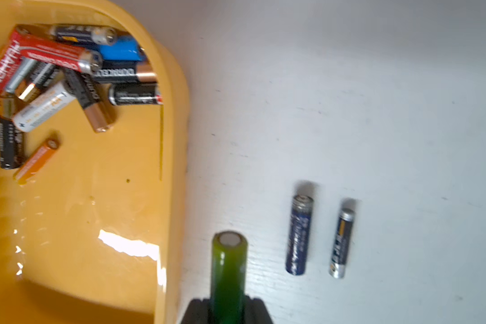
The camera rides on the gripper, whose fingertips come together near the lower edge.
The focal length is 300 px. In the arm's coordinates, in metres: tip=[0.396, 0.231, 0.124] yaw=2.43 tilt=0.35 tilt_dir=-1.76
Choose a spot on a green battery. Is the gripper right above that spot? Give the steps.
Green battery: pixel (228, 241)
Going straight down, the gripper lands at: (222, 314)
Gap right in the picture ≈ 0.003 m
Gap up in the picture ≈ 0.027 m
Picture right, in the arm's axes = (cos(yaw), sin(yaw)) = (cos(2.43), sin(2.43)) = (-0.757, 0.653)
Picture up, in the arm's axes = (-sin(yaw), cos(yaw)) = (-0.653, -0.757)
Move = gap right · picture right + gap up · picture up = 0.003 · (-0.757, 0.653) + 0.027 · (-0.653, -0.757) = (-0.020, -0.018) m
New position = tip + move = (0.396, 0.231) + (-0.020, -0.018) = (0.376, 0.213) m
Distance to move = √((-0.020)² + (-0.018)²) = 0.027 m
Lined up (within 0.02 m)? 0.027 ≥ 0.02, so no
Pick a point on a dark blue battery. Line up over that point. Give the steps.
Dark blue battery: pixel (303, 204)
Going straight down, the gripper lands at: (222, 314)
Gap right in the picture ≈ 0.033 m
Gap up in the picture ≈ 0.000 m
Picture right, in the arm's axes = (cos(yaw), sin(yaw)) = (cos(2.43), sin(2.43)) = (-0.757, 0.653)
Picture up, in the arm's axes = (-sin(yaw), cos(yaw)) = (-0.653, -0.757)
Move = gap right · picture right + gap up · picture up = 0.033 · (-0.757, 0.653) + 0.000 · (-0.653, -0.757) = (-0.025, 0.022) m
New position = tip + move = (0.396, 0.231) + (-0.025, 0.022) = (0.371, 0.253) m
Distance to move = √((-0.025)² + 0.022²) = 0.033 m
Lined up already (within 0.02 m)? 0.033 ≥ 0.02, so no
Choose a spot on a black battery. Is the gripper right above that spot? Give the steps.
Black battery: pixel (345, 215)
Going straight down, the gripper lands at: (222, 314)
Gap right in the picture ≈ 0.058 m
Gap up in the picture ≈ -0.006 m (as if seen from straight overhead; perspective puts the point's pixel above the landing spot)
Picture right, in the arm's axes = (cos(yaw), sin(yaw)) = (cos(2.43), sin(2.43)) = (-0.757, 0.653)
Picture up, in the arm's axes = (-sin(yaw), cos(yaw)) = (-0.653, -0.757)
Move = gap right · picture right + gap up · picture up = 0.058 · (-0.757, 0.653) + (-0.006) · (-0.653, -0.757) = (-0.040, 0.042) m
New position = tip + move = (0.396, 0.231) + (-0.040, 0.042) = (0.356, 0.273) m
Distance to move = √((-0.040)² + 0.042²) = 0.058 m
Lined up (within 0.02 m)? 0.058 ≥ 0.02, so no
